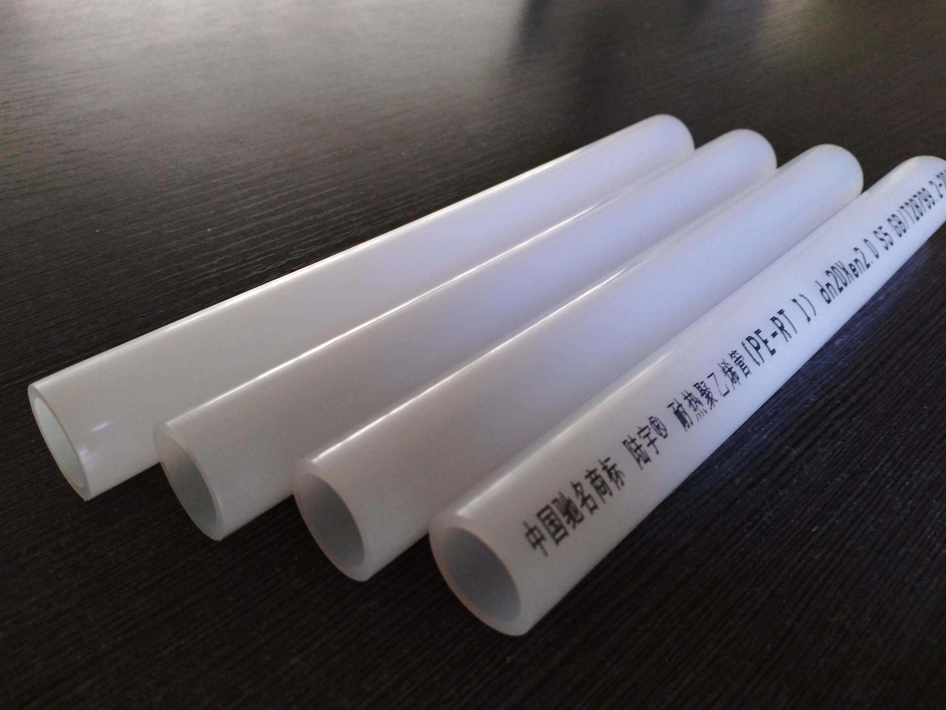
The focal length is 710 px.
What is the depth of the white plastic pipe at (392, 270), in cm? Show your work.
Opposite edges: (50, 449), (685, 127)
True size ≈ 15.8 cm
Size in pixels = √((685 − 50)² + (449 − 127)²) = 712 px
Distance = focal length × true size ÷ size in pixels = 710 × 15.8 ÷ 712 = 15.8 cm
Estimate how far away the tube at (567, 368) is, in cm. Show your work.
Opposite edges: (314, 539), (841, 147)
True size ≈ 14.0 cm
Size in pixels = √((841 − 314)² + (539 − 147)²) = 657 px
Distance = focal length × true size ÷ size in pixels = 710 × 14.0 ÷ 657 = 15.1 cm
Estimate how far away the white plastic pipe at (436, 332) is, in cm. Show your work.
Opposite edges: (170, 485), (775, 168)
True size ≈ 14.8 cm
Size in pixels = √((775 − 170)² + (485 − 168)²) = 683 px
Distance = focal length × true size ÷ size in pixels = 710 × 14.8 ÷ 683 = 15.4 cm
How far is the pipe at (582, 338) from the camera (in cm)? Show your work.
Opposite edges: (315, 540), (841, 147)
True size ≈ 13.9 cm
Size in pixels = √((841 − 315)² + (540 − 147)²) = 657 px
Distance = focal length × true size ÷ size in pixels = 710 × 13.9 ÷ 657 = 15.0 cm
